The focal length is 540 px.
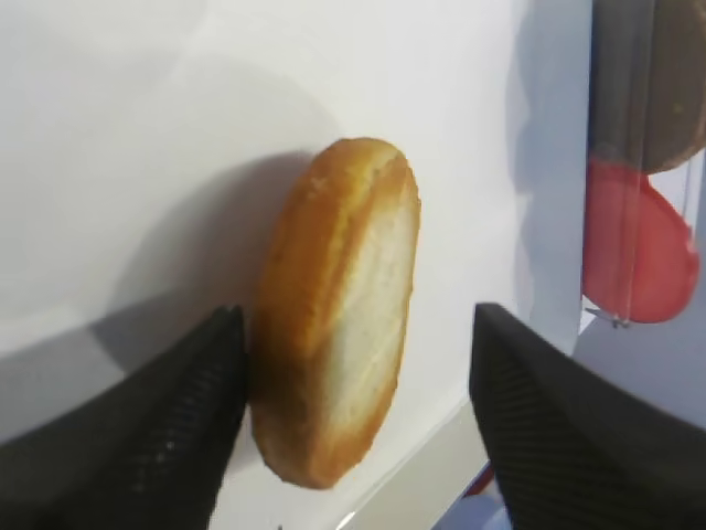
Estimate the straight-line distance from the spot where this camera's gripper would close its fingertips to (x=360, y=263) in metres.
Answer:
0.023

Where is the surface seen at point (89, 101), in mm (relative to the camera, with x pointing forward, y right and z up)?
(116, -56, 29)

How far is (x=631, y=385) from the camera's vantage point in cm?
163.8

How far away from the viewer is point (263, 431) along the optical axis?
0.405 ft

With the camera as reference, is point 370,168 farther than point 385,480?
No

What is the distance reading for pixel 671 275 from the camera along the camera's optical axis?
263 mm

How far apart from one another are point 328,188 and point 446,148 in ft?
0.369

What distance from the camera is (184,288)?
0.142 m

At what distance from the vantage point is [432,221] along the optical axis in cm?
22.4

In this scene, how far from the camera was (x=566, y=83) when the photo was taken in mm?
262

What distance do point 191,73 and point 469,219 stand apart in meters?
0.150

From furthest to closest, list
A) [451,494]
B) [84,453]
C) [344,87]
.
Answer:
[451,494]
[344,87]
[84,453]

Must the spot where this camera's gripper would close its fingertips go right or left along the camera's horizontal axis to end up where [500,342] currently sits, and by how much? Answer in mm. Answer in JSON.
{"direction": "right", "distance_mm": 26}

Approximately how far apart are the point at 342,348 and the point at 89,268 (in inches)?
2.36

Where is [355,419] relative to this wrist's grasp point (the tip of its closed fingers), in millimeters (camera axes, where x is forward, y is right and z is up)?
(3, -1, -13)

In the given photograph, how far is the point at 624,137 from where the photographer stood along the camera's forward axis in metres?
0.260

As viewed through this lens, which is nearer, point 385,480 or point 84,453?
point 84,453

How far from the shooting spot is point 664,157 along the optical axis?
24.6 cm

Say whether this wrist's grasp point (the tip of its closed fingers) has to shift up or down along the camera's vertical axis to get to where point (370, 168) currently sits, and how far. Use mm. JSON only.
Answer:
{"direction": "up", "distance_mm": 44}

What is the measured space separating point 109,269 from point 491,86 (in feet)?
0.583

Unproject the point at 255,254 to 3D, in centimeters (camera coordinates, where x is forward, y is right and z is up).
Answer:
(15.7, -2.9, -0.4)

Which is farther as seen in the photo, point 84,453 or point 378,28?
point 378,28

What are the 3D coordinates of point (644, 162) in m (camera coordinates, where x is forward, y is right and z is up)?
(0.257, 0.137, 0.036)

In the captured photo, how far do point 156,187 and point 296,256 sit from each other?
0.040m

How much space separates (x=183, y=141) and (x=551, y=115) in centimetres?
20.1

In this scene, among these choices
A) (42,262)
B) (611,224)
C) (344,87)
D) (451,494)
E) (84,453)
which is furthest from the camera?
(611,224)

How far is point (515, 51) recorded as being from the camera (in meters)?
0.248
